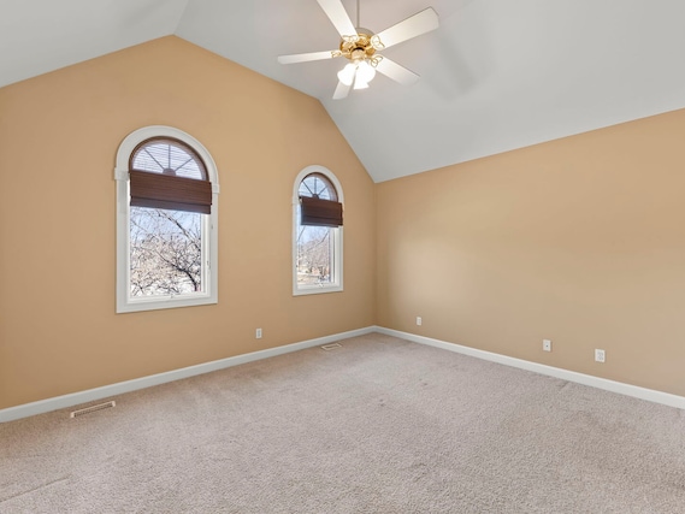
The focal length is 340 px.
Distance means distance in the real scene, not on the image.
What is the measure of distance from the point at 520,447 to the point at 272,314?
284 cm

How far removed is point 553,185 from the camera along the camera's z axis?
342 cm

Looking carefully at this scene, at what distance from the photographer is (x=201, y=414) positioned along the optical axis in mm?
2691

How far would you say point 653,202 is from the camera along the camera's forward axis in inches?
112

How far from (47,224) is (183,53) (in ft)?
6.74

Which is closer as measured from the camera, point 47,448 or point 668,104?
point 47,448

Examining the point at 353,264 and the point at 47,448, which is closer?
the point at 47,448

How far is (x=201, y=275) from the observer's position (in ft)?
12.0

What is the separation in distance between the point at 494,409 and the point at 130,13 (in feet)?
13.8

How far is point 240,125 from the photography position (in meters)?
3.86

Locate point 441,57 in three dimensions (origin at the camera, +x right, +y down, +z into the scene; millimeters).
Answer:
(927, -1872, 3201)

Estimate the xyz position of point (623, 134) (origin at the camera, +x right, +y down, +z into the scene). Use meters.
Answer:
(2.47, -1.08, 2.99)

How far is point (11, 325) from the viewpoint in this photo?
2.62 metres

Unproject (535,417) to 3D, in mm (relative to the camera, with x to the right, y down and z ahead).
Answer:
(1471, 1223, 2597)

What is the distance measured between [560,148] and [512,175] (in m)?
0.51

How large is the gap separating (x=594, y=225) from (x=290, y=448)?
3219 mm

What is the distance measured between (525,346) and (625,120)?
2314 mm

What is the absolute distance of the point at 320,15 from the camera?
297 cm

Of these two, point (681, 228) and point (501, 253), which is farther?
point (501, 253)

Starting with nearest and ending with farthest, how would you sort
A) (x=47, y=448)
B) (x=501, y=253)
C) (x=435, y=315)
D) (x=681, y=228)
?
1. (x=47, y=448)
2. (x=681, y=228)
3. (x=501, y=253)
4. (x=435, y=315)

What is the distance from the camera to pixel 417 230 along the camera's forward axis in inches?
187

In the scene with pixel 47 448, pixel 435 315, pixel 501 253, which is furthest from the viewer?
pixel 435 315

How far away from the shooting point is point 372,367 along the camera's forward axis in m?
3.75
